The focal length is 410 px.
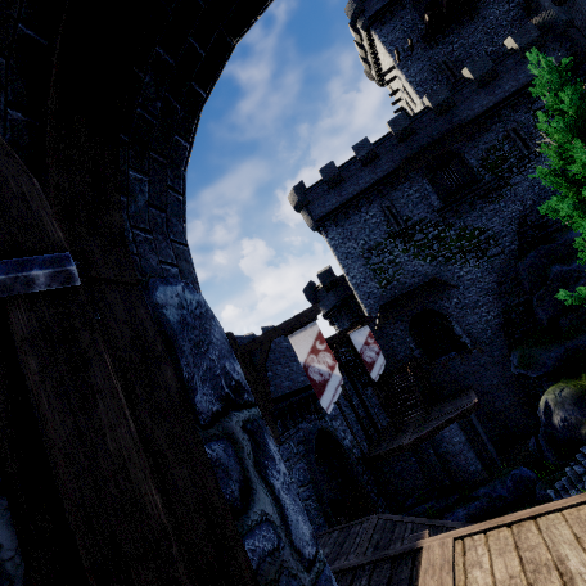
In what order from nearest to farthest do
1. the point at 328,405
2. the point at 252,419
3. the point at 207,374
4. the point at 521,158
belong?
the point at 207,374, the point at 252,419, the point at 328,405, the point at 521,158

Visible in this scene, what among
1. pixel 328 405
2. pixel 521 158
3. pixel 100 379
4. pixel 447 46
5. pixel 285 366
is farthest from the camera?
pixel 447 46

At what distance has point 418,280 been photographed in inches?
1241

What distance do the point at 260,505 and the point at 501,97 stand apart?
34932mm

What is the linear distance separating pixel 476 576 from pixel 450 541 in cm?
70

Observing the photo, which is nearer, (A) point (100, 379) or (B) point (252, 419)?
(A) point (100, 379)

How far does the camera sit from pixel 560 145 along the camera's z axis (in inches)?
342

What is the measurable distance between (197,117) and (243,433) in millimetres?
1983

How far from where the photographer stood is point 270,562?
177cm

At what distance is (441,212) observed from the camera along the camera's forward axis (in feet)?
102

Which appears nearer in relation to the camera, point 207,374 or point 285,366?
point 207,374

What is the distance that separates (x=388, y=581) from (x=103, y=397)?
4.07 meters

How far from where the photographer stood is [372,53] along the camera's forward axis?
43954 mm

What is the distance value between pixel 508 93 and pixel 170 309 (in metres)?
34.7

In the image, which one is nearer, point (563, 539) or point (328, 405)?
point (563, 539)

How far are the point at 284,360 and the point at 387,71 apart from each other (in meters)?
33.2

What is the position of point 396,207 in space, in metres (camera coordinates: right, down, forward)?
(7.62, -6.39, 32.54)

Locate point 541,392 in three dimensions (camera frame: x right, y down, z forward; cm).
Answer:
(1520, 626, 2702)

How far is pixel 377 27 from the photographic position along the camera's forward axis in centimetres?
4020

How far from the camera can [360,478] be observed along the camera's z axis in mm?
19189

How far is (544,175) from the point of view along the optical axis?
28.4ft

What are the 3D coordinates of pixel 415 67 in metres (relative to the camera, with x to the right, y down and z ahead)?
(10.54, -19.82, 38.68)

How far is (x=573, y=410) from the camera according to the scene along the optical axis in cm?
2114
